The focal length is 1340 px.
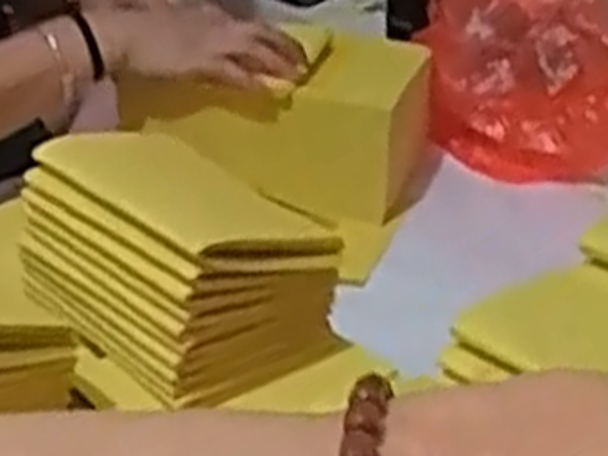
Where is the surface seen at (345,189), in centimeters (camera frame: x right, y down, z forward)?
(3.4, -3.2, 110.8)

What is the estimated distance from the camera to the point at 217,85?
3.629ft

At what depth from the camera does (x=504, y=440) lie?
27.1cm

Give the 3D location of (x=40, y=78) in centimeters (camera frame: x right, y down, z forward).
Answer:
(-20.9, -11.9, 107.0)

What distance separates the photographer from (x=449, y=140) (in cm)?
125.4

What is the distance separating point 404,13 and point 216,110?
0.296 metres

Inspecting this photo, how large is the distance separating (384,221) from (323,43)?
18.5 cm

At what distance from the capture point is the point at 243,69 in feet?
3.559

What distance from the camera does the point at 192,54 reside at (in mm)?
1096

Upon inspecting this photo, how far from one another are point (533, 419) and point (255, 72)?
832 millimetres

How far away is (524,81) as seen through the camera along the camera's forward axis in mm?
1191

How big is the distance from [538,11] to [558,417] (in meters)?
0.995

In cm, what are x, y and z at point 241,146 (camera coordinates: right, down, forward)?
(-5.3, -6.9, 113.4)

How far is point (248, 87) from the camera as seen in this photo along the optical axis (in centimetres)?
109.7

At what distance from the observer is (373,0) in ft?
4.800

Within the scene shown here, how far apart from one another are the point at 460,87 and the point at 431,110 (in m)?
0.042

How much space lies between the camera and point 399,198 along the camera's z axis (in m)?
1.146

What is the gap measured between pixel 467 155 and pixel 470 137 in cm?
1.9

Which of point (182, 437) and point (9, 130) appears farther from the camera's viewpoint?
point (9, 130)
